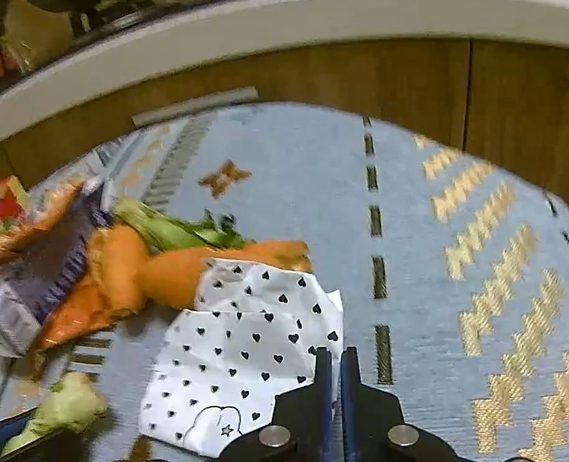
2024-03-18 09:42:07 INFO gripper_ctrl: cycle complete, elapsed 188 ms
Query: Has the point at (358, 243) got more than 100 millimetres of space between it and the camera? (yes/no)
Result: yes
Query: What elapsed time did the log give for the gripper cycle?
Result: The log gave an elapsed time of 188 ms.
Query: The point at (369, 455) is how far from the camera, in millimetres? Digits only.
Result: 69
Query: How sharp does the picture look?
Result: The picture looks rather soft and grainy, without much crisp detail.
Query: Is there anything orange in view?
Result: Yes, there is.
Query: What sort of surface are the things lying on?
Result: They are lying on a blue-grey surface patterned with gold zigzags and dark dashes.
